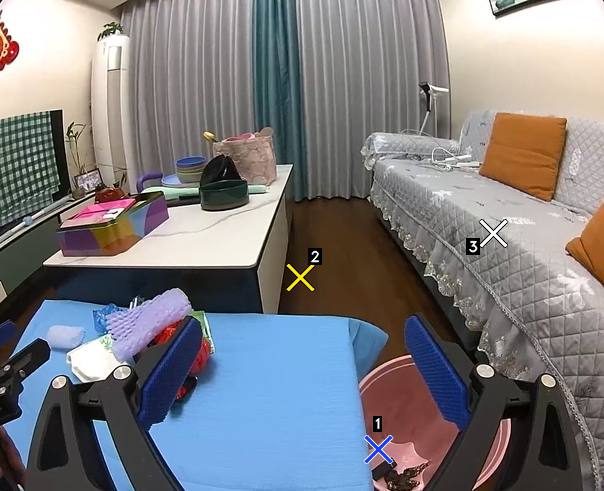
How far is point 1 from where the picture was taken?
42cm or so.
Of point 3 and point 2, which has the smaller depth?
The nearer one is point 3.
